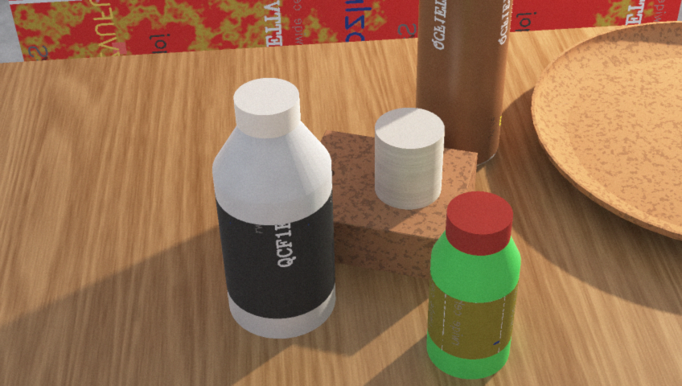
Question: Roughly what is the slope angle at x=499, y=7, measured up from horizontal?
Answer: 90 deg

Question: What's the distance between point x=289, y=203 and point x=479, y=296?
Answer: 3.8 inches

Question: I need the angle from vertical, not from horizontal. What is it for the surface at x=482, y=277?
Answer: 24 deg

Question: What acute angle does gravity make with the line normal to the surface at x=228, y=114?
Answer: 0 deg

